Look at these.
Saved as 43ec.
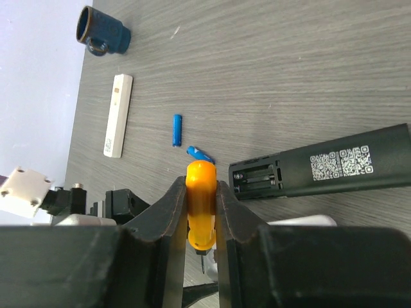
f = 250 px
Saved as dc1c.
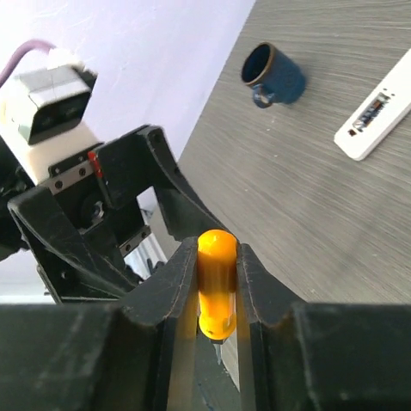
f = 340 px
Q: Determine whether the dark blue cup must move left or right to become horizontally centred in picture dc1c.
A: left
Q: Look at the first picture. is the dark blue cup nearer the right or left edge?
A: left
